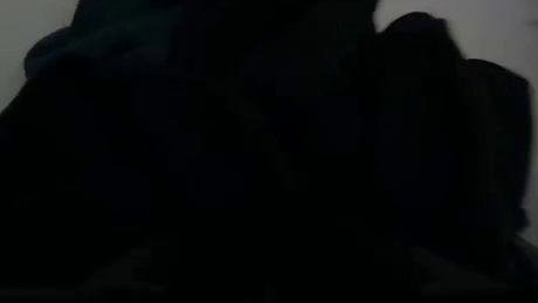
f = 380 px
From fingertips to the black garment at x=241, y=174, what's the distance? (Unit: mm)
about 19 mm
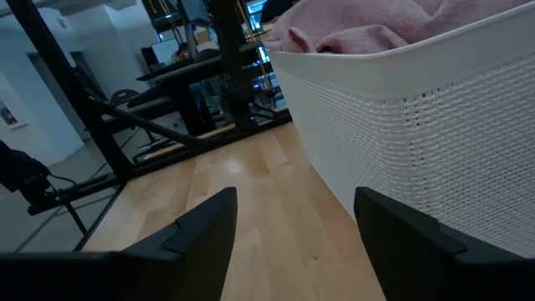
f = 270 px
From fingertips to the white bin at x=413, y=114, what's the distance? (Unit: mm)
about 107 mm
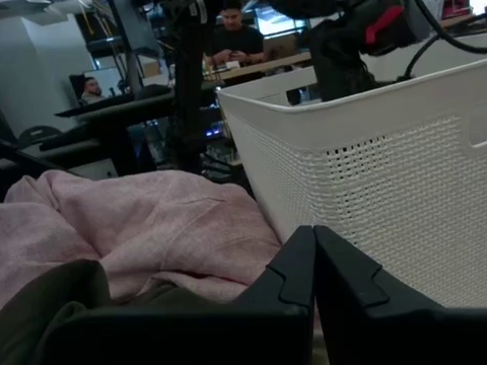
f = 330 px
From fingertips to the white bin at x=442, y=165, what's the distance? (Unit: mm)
about 128 mm
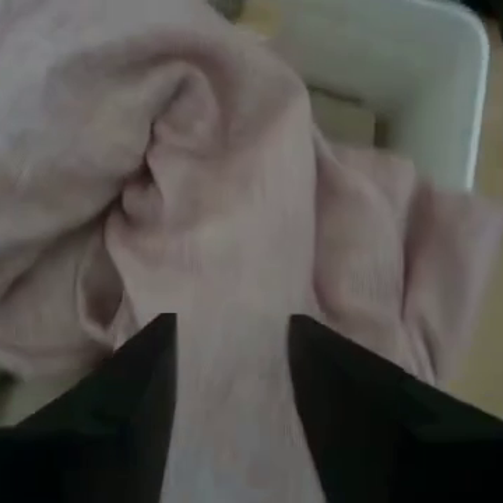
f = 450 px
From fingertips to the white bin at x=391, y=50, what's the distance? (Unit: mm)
about 216 mm
